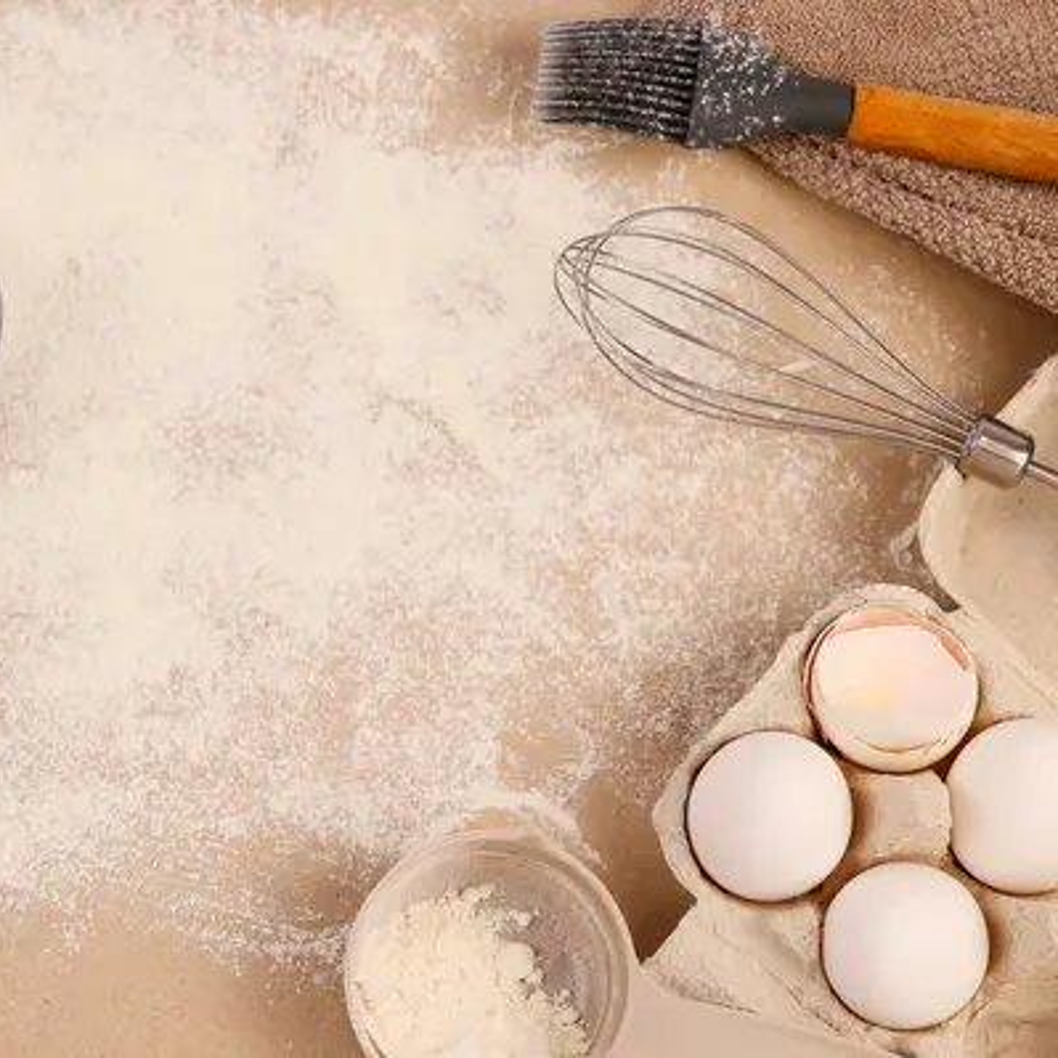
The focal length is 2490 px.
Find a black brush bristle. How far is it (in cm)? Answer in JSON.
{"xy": [621, 75], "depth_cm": 67.8}
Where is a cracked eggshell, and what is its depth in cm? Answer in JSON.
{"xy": [892, 690], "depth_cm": 64.6}
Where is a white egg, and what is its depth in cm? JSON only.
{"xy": [905, 947], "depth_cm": 62.3}
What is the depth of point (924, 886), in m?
0.629
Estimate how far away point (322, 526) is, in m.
0.699
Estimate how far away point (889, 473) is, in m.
0.697
